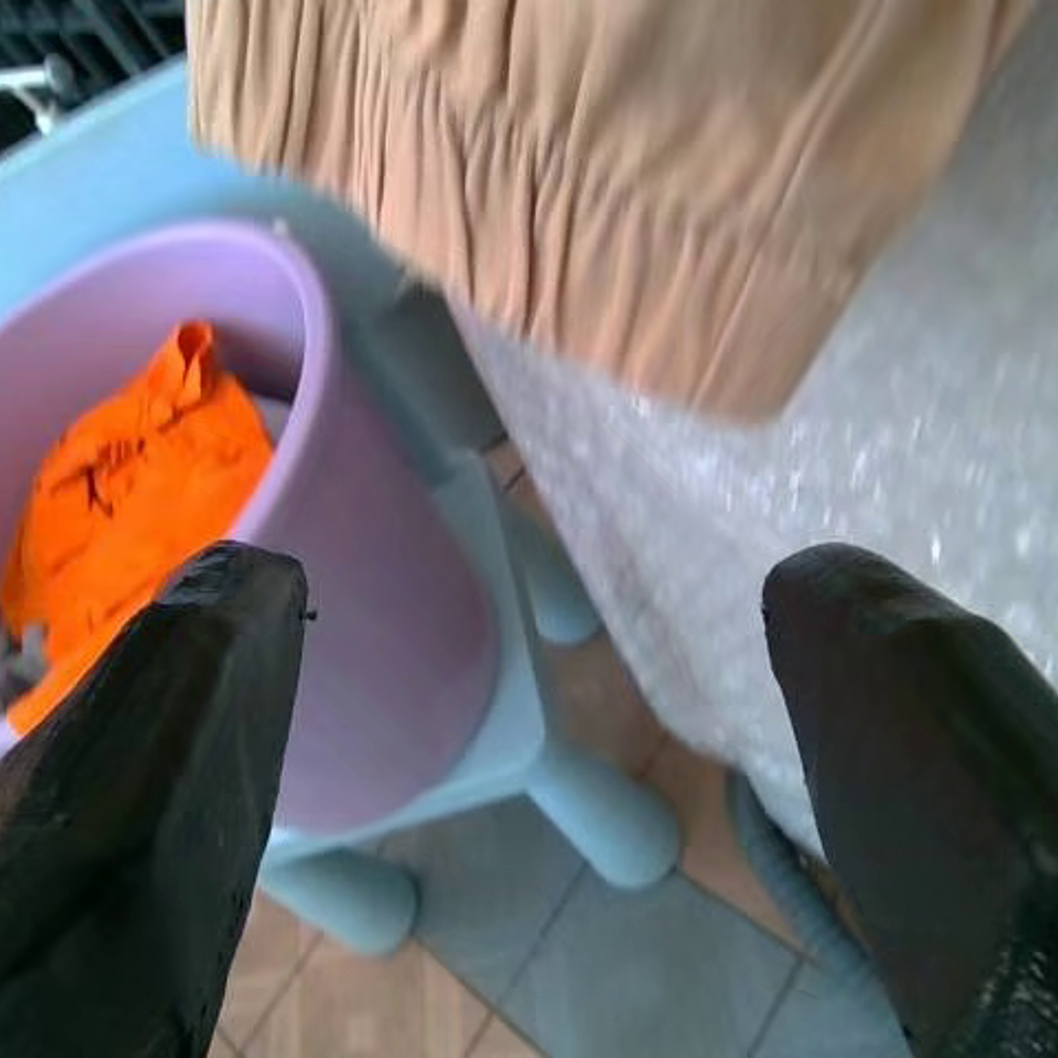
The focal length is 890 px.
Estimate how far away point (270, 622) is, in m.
0.085
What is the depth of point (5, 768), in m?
0.064
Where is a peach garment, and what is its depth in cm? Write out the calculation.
Position in the image: (148, 479)
Endpoints: (4, 626), (241, 386)
Apparent span = sqrt((241 - 4)^2 + (626 - 386)^2) = 337 px
True span: about 20.4 cm
Distance from the camera = focal length * true span / apparent span = 890 * 20.4 / 337 = 53.9 cm
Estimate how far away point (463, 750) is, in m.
0.561
